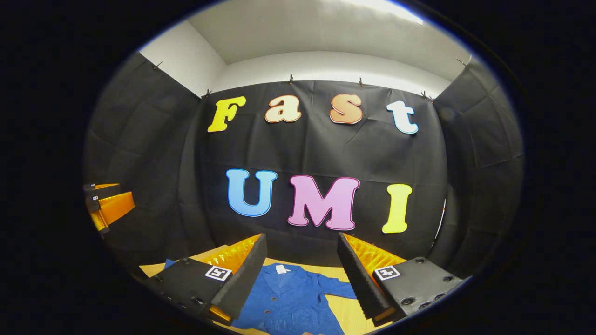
- How much distance separates the camera from pixel (x=287, y=163)? (in centimetres)
= 80.3
- How much distance separates the camera from pixel (x=399, y=133)? (in centimetres)
= 73.5
- How much distance separates the camera from pixel (x=332, y=194)? (in centimetres)
= 71.7
